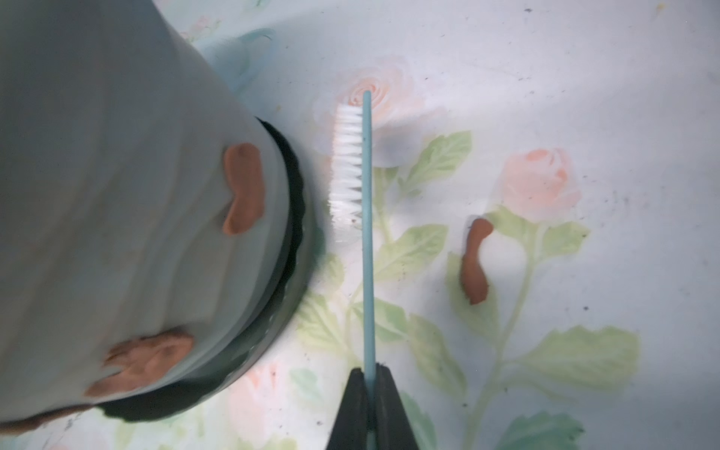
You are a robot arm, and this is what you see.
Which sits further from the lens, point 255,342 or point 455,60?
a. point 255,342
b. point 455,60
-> b
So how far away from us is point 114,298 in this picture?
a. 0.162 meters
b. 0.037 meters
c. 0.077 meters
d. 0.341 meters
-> c
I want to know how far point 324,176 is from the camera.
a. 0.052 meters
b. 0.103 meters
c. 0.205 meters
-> c
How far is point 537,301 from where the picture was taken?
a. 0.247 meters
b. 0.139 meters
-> b
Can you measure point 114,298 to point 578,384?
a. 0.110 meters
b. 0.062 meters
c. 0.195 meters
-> c
